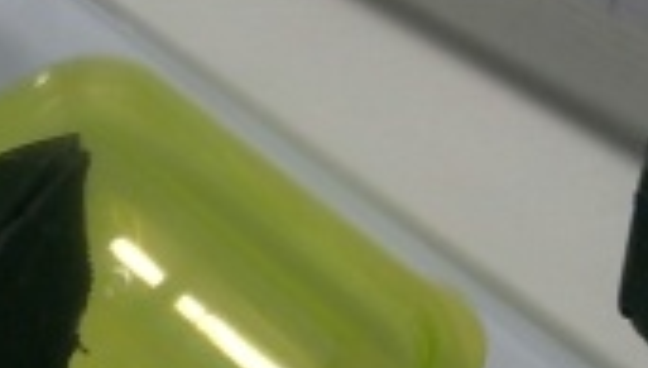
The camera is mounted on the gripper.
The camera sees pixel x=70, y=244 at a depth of 8.8 cm.
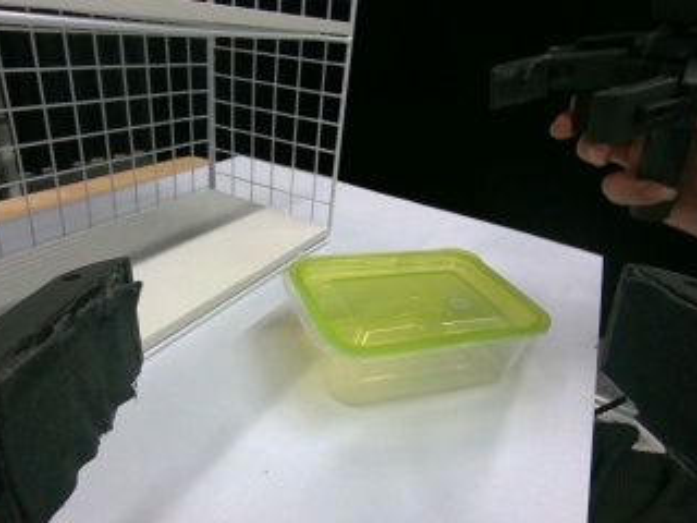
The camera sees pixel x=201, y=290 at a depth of 33.7 cm.
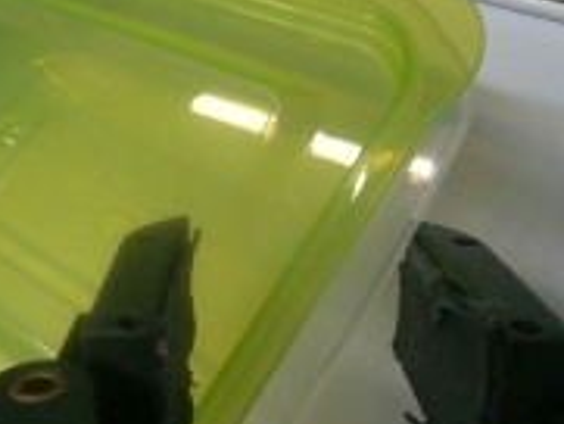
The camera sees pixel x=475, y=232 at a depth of 15.0 cm.
